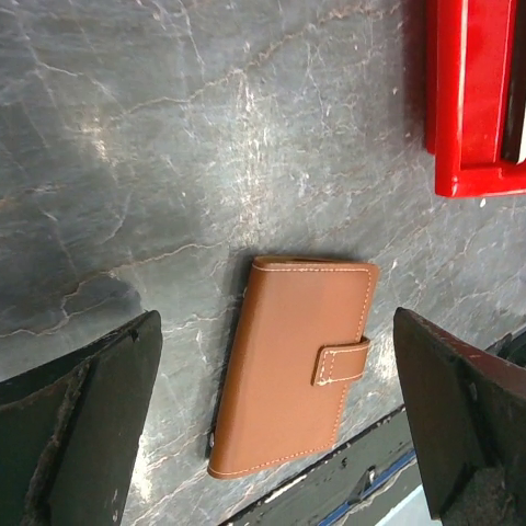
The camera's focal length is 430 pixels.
Prompt: If I wanted my jaws lined up with the card holder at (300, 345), how far would I slide sideways?
Response: 0.4 inches right

Prompt: Along the direction of approach, how far does the card holder lie ahead of the tips?
Response: 0.7 inches

